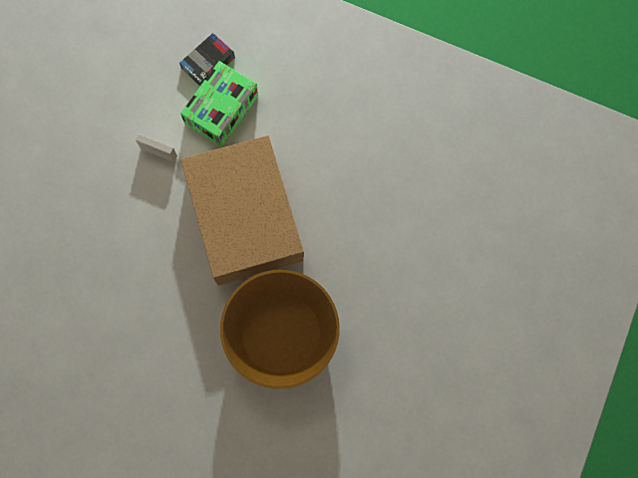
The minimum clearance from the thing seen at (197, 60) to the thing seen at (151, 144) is 11.4 cm.
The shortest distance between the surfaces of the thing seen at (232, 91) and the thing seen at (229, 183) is 2.5 cm.
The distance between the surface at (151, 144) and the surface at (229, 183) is 13.9 cm.
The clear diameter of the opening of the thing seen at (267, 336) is 15.0 cm.
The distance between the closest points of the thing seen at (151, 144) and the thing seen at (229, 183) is 2.6 cm.
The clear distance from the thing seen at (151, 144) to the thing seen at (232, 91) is 4.7 cm.
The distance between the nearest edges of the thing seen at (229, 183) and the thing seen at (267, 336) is 1.3 cm.
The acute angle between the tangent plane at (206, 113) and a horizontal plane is 0 deg.
